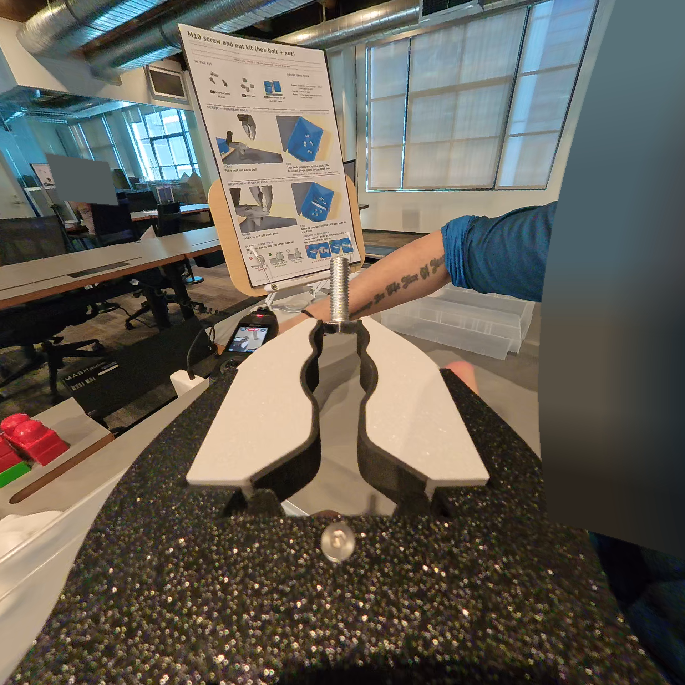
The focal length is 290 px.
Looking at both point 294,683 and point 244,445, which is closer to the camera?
point 294,683

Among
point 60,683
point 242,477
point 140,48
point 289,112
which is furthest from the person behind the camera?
point 140,48

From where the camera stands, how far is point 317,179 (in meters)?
0.647

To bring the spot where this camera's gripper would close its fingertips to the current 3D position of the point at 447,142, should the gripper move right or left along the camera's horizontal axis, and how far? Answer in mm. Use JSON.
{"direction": "right", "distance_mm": 1688}

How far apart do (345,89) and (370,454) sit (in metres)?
6.207

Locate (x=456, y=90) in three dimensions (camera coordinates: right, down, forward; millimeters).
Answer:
(1695, -3742, 4273)

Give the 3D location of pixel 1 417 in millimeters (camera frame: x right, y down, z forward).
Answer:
(-1953, 432, 1646)

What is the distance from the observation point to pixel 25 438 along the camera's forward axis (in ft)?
1.220

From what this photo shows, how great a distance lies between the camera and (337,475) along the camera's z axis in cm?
36.0

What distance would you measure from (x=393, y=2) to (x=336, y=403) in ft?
17.348

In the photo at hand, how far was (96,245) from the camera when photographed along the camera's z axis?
2.888m

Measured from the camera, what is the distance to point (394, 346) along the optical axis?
105 millimetres

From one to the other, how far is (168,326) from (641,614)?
2.453 meters

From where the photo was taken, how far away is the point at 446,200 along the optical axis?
4.942 metres

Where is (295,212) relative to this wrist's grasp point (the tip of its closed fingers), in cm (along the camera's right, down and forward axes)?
(-10.4, -27.8, 49.1)

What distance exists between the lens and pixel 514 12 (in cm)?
365.4

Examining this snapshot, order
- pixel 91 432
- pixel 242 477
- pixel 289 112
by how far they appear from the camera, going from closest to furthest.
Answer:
pixel 242 477 < pixel 91 432 < pixel 289 112

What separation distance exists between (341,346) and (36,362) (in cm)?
230.6

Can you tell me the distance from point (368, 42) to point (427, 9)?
4.780 ft

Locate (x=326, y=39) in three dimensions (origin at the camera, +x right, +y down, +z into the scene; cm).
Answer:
(-22.2, -423.8, 401.4)

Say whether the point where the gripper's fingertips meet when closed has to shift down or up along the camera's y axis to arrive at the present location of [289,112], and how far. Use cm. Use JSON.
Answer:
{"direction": "up", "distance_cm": 46.2}

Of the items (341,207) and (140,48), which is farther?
(140,48)

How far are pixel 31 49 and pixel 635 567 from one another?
24.613ft

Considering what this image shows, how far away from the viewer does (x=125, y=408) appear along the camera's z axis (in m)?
1.600

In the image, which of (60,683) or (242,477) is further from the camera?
(242,477)

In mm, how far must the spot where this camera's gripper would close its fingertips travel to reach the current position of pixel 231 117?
606

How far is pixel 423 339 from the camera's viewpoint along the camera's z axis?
2.082 feet
